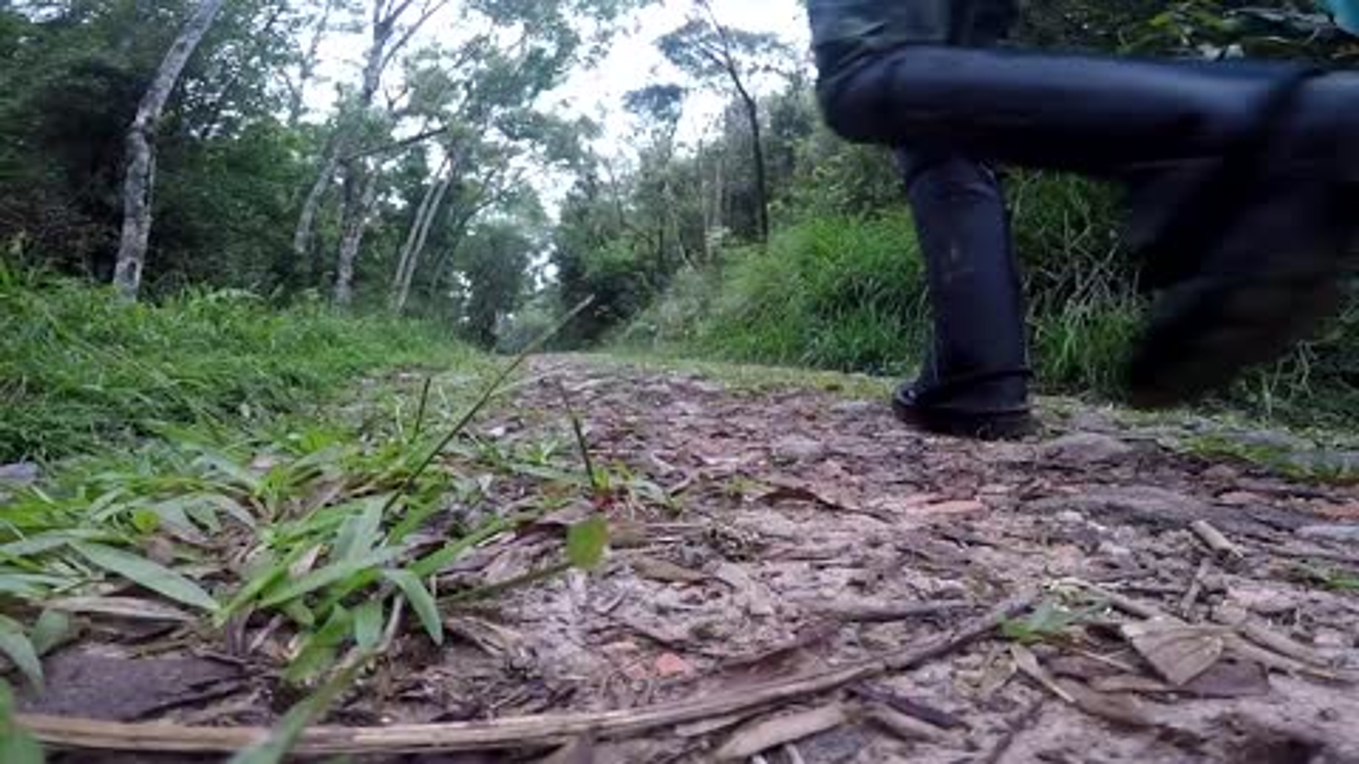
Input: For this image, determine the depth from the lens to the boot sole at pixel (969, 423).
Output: 1.90 meters
